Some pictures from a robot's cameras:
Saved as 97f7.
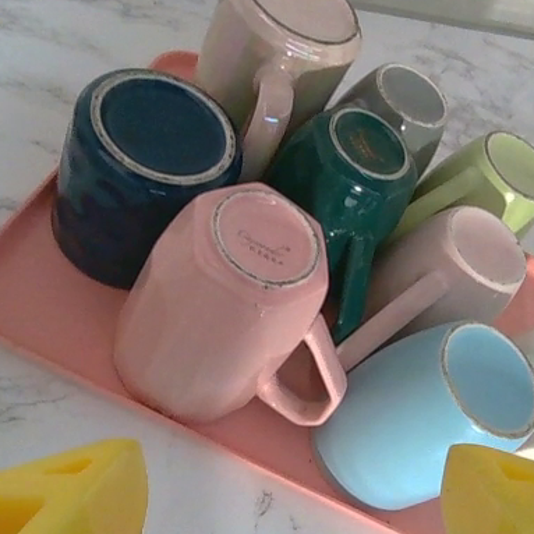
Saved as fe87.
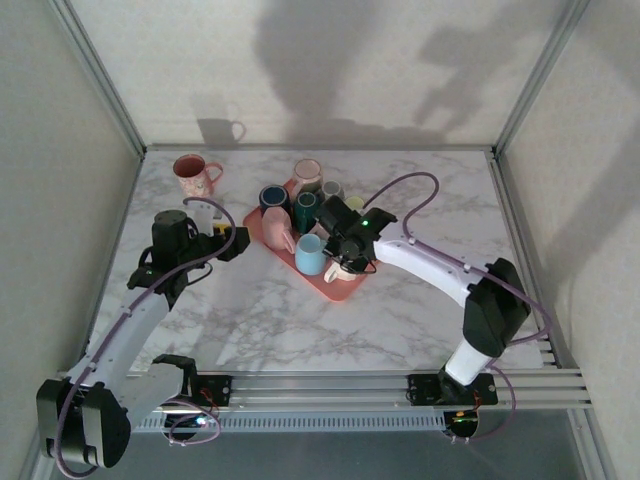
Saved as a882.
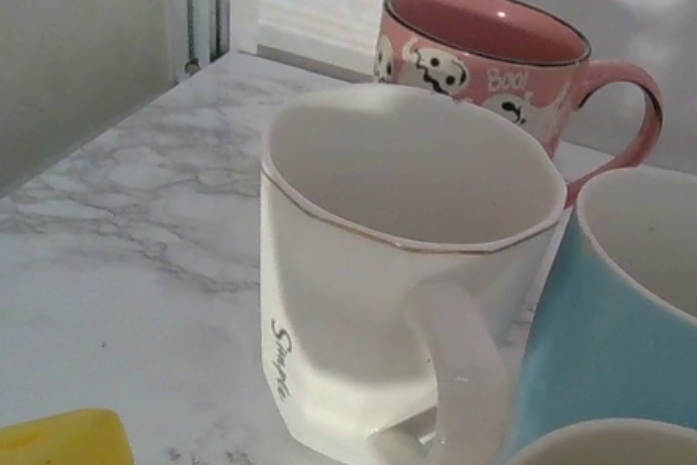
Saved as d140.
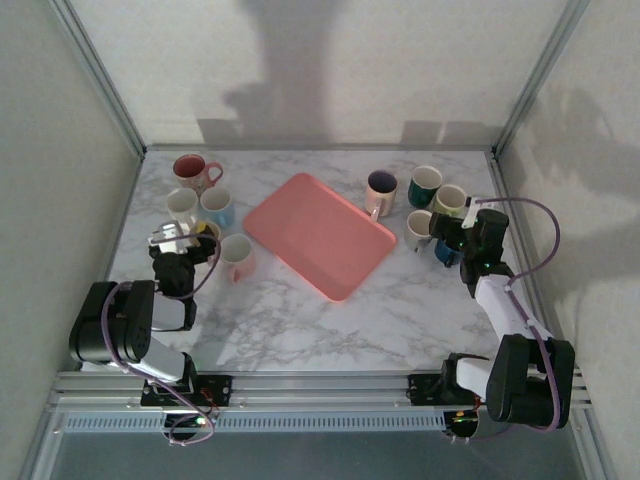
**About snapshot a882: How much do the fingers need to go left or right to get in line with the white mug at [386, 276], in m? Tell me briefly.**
I'd say 0.01 metres left.

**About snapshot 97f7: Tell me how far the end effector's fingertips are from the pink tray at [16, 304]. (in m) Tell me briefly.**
0.23 metres.

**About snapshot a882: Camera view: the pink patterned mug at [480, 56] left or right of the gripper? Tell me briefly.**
That's right.

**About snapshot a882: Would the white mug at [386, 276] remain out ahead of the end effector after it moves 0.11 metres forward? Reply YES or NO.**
NO

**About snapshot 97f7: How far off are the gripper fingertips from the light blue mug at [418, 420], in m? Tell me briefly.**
It's 0.16 metres.

